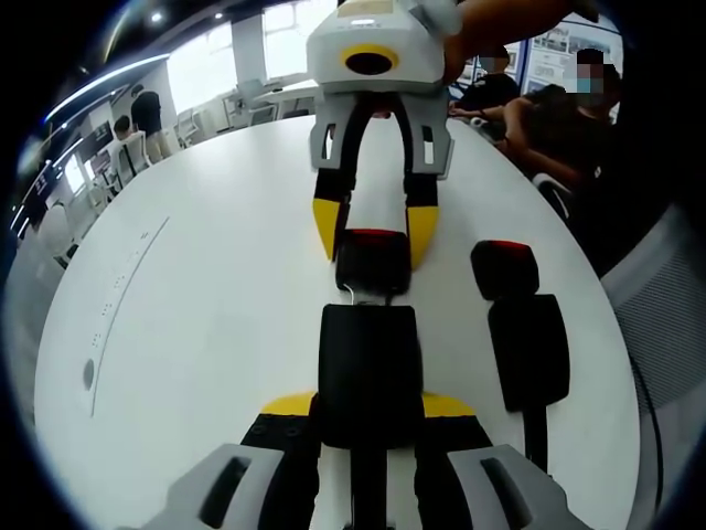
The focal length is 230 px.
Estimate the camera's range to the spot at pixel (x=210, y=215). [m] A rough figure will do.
About 0.24 m
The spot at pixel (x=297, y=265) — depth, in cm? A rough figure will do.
About 18 cm
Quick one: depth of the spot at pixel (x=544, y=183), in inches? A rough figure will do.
About 22 in
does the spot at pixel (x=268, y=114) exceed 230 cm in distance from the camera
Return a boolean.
False
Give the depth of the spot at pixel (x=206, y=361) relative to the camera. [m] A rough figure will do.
About 0.13 m
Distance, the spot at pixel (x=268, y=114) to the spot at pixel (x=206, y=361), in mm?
About 2160 mm
